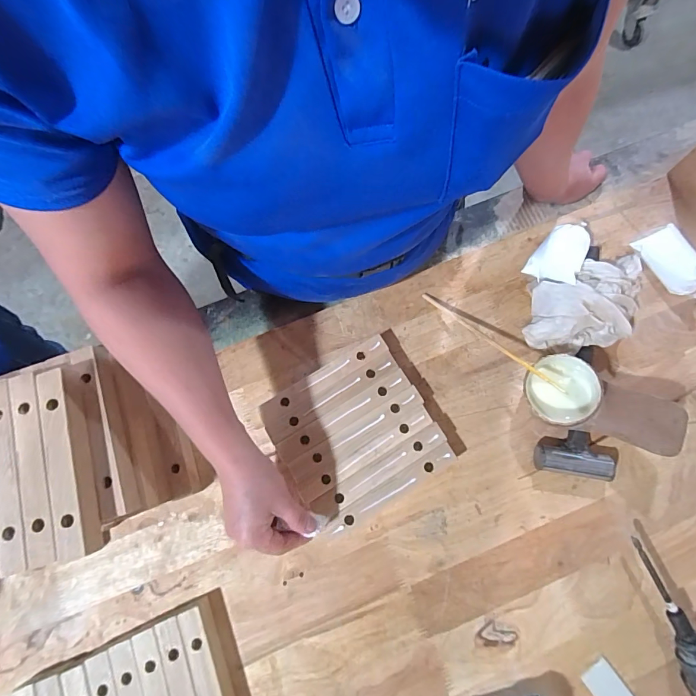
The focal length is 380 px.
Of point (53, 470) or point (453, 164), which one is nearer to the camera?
point (453, 164)

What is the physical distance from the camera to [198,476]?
0.498 meters

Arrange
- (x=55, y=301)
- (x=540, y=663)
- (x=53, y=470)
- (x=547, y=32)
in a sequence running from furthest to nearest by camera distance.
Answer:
(x=55, y=301), (x=540, y=663), (x=53, y=470), (x=547, y=32)

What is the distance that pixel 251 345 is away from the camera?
0.525 m

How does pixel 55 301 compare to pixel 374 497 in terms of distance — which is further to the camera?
pixel 55 301

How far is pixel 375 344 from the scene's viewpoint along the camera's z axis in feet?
1.595

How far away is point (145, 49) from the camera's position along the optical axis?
0.544 ft

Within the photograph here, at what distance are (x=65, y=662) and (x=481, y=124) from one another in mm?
655

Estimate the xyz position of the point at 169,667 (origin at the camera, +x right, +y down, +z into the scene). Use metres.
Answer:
(-0.184, 0.333, 0.442)

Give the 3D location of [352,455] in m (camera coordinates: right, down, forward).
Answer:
(0.008, 0.127, 0.469)

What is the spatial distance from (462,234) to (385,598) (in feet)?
1.574

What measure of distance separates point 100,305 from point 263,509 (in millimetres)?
234

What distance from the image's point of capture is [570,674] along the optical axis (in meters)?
0.434

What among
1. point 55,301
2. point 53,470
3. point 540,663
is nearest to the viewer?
point 53,470

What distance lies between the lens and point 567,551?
454 millimetres

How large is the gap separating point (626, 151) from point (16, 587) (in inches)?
39.09

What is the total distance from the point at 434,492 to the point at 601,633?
0.780 ft

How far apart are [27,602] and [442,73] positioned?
66.6 cm

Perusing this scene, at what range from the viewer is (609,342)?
0.459m

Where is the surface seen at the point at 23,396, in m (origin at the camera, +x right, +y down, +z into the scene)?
(-0.314, 0.045, 0.405)

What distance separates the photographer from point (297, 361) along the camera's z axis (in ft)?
1.716

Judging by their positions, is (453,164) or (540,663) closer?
(453,164)

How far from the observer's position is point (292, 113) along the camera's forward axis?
0.653 ft
